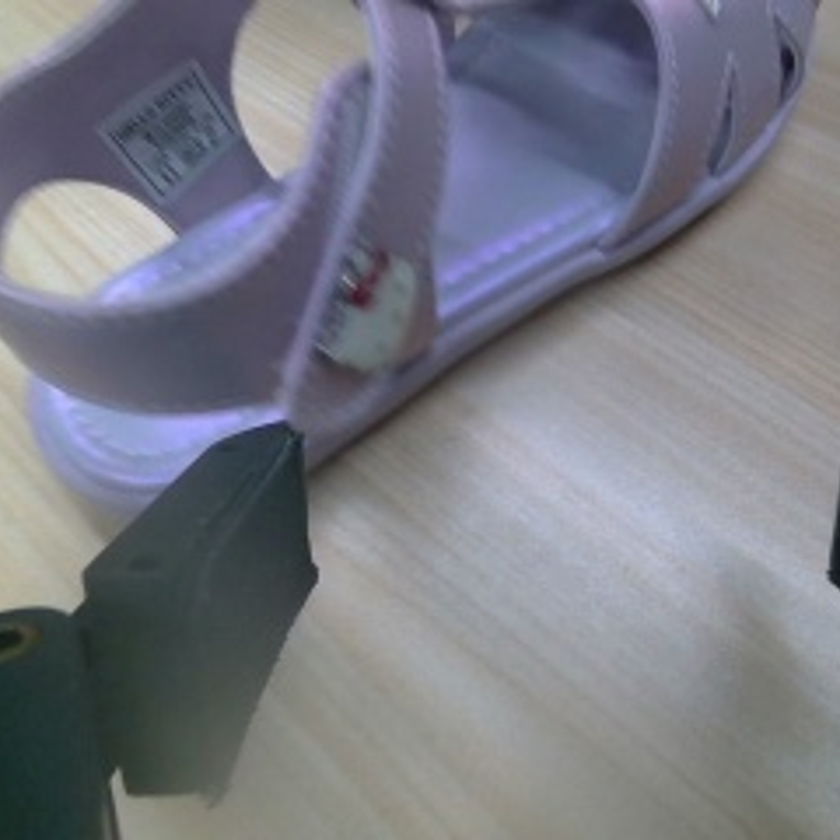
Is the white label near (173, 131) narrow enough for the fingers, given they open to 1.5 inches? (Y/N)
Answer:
Y
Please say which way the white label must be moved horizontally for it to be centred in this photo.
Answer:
Right
